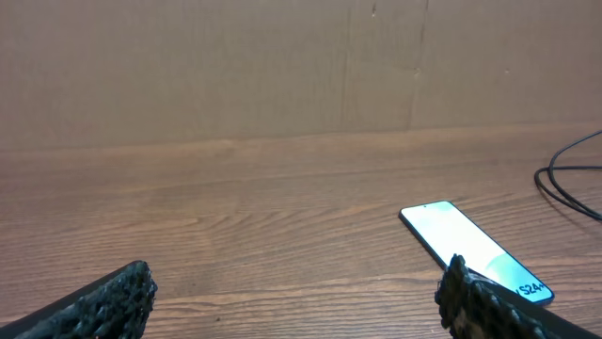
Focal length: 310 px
**Question:** depth of the phone at [471, 247]
**Answer:** 13.0 inches

**Question:** Give me the range from the camera to the brown cardboard wall at [281, 65].
**Answer:** 22.3 inches

**Question:** which one closer to camera, the point at [229, 321] or the point at [388, 153]?
**Answer:** the point at [229, 321]

